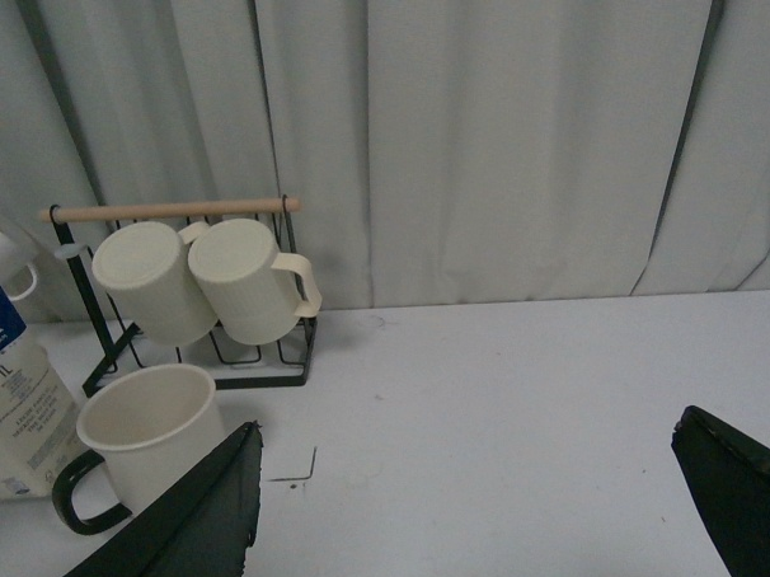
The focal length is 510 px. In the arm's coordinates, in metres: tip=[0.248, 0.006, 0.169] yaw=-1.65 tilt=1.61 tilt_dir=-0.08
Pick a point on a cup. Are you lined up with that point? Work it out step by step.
Cup: at (150, 425)
Spot straight below the gripper: below the picture
Error right in the picture ≈ -0.228 m
Error up in the picture ≈ 0.246 m
Picture right, in the arm's axes = (cos(yaw), sin(yaw)) = (cos(-1.65), sin(-1.65)) = (-0.079, -0.997)
Picture up, in the arm's axes = (-sin(yaw), cos(yaw)) = (0.997, -0.079)
Move = error right * picture right + error up * picture up = -0.228 * (-0.079, -0.997) + 0.246 * (0.997, -0.079) = (0.263, 0.208) m
New position = tip + move = (0.248, 0.006) + (0.263, 0.208) = (0.511, 0.214) m
Length of the move = sqrt(0.263^2 + 0.208^2) = 0.335 m
Lined up (within 0.02 m)? 0.335 >= 0.02, so no
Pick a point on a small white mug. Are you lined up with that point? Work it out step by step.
Small white mug: at (140, 263)
Spot straight below the gripper: below the picture
Error right in the picture ≈ -0.239 m
Error up in the picture ≈ 0.316 m
Picture right, in the arm's axes = (cos(yaw), sin(yaw)) = (cos(-1.65), sin(-1.65)) = (-0.079, -0.997)
Picture up, in the arm's axes = (-sin(yaw), cos(yaw)) = (0.997, -0.079)
Move = error right * picture right + error up * picture up = -0.239 * (-0.079, -0.997) + 0.316 * (0.997, -0.079) = (0.334, 0.213) m
New position = tip + move = (0.248, 0.006) + (0.334, 0.213) = (0.582, 0.219) m
Length of the move = sqrt(0.334^2 + 0.213^2) = 0.396 m
Lined up (within 0.02 m)? 0.396 >= 0.02, so no
